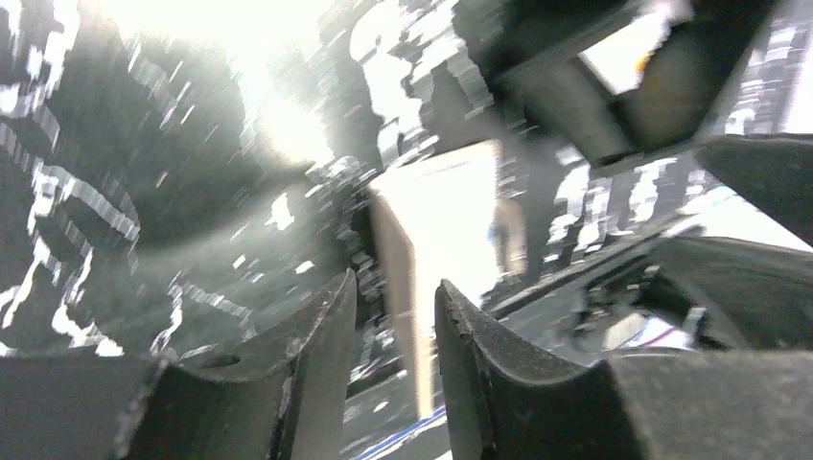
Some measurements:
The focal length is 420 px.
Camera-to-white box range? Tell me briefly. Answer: 256 mm from the camera.
